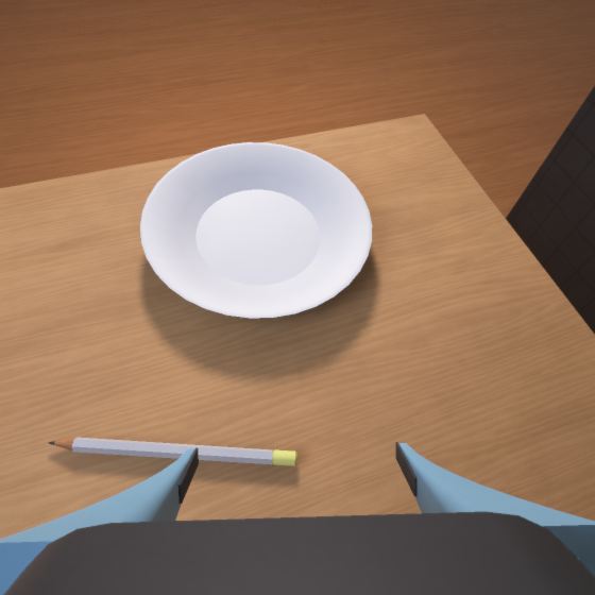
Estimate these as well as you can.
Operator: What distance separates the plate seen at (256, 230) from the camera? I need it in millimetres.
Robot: 334 millimeters
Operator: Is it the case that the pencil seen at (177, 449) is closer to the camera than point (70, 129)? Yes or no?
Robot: Yes
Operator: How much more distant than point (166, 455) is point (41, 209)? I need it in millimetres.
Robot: 92 millimeters
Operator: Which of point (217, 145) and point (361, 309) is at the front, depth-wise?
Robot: Point (361, 309)
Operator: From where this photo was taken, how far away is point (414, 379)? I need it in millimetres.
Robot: 284 millimeters
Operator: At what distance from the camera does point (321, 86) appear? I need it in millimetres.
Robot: 1648 millimeters
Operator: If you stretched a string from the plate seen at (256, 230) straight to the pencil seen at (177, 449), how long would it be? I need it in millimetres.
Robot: 163 millimeters
